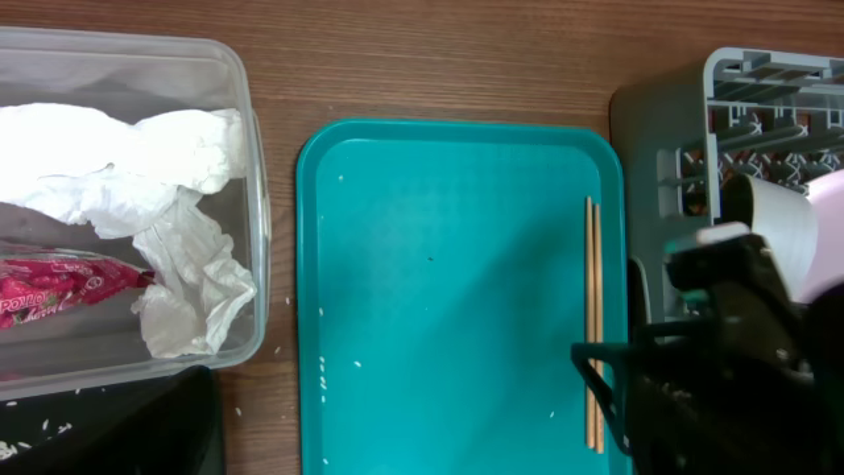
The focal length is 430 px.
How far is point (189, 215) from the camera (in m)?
0.30
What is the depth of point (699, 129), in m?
0.34
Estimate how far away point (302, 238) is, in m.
0.34
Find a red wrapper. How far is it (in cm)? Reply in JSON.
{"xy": [54, 279], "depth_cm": 24.2}
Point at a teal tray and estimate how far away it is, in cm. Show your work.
Location: (441, 219)
Opposite edges: (298, 297), (624, 297)
Apparent size = 624 - 298 = 326 px
Real size ≈ 30.3 cm
Depth = focal length * real size / apparent size = 430 * 30.3 / 326 = 40.0 cm
